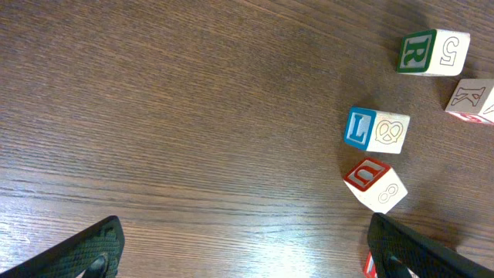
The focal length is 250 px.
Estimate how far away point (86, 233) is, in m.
0.07
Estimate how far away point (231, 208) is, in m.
0.20
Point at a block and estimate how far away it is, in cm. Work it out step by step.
Location: (434, 49)
Edge pixels: (431, 75), (435, 29)
Span in pixels = √((435 - 431)² + (75 - 29)²) = 46 px
Real span ≈ 3.1 cm
Distance = focal length × real span / span in pixels = 250 × 3.1 / 46 = 16.8 cm
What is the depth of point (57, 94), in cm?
16.0
